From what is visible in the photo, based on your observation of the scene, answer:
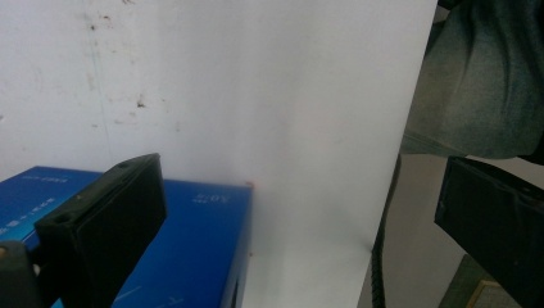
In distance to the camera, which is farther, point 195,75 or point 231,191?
point 231,191

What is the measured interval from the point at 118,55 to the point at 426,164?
0.987 meters

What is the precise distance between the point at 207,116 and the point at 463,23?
367 millimetres

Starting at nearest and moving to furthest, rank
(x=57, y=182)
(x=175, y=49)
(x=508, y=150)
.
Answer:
(x=175, y=49)
(x=57, y=182)
(x=508, y=150)

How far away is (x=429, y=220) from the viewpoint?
3.466ft

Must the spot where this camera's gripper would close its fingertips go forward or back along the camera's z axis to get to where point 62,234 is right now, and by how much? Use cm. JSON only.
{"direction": "back", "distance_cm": 5.7}

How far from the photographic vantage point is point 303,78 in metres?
0.255

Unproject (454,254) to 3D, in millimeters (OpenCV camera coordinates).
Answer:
(738, 406, 1118)

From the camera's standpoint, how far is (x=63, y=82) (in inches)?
10.56

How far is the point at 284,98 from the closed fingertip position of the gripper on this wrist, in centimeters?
16.1

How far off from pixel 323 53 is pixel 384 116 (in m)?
0.082

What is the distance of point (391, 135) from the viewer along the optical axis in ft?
0.887

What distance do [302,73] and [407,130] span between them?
0.685 feet

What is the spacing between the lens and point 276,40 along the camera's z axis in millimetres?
244

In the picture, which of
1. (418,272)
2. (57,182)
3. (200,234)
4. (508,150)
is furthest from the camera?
(418,272)

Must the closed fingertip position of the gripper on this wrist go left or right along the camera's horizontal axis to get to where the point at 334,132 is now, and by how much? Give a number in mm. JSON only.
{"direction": "right", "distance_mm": 51}

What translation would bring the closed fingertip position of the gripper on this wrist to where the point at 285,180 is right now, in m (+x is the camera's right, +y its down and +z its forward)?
(0.004, 0.020, 0.182)

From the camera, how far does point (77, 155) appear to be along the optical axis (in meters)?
0.298

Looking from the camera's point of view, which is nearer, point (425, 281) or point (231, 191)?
point (231, 191)

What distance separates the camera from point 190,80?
261 millimetres

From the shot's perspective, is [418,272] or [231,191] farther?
[418,272]

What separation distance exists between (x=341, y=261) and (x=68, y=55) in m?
0.359

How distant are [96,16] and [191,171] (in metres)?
0.165

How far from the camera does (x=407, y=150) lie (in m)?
0.414

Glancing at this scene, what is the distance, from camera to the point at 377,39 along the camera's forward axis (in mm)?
239

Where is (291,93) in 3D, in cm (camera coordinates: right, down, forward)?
(1.8, -5.7, 26.0)

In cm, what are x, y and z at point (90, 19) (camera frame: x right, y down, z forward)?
(-16.2, -11.9, 24.5)
